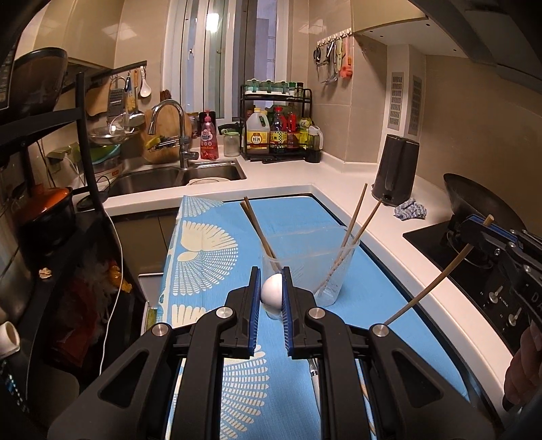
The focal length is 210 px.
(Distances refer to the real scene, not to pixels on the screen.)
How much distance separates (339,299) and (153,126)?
947 mm

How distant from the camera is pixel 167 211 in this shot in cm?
68.1

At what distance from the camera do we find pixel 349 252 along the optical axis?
12.33 inches

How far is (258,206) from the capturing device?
705 mm

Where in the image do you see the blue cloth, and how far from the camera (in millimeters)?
(298, 213), 680 millimeters

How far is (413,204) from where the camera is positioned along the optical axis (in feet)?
2.047

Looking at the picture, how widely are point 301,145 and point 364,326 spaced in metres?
1.040

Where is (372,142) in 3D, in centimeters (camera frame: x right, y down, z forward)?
(50.3, -38.6, 90.1)

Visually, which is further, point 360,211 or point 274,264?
point 360,211

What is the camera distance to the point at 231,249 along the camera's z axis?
514mm

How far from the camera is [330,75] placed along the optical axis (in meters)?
0.850

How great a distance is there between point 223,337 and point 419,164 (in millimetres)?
1141

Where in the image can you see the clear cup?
(308,271)

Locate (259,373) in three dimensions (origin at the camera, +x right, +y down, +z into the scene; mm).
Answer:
(-18, 236, 256)

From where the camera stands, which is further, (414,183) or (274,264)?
(414,183)

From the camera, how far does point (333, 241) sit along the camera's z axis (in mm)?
344

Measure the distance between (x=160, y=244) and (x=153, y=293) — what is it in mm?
279

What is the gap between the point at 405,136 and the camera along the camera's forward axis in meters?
0.771

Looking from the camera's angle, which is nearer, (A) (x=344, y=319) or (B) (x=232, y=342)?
(B) (x=232, y=342)
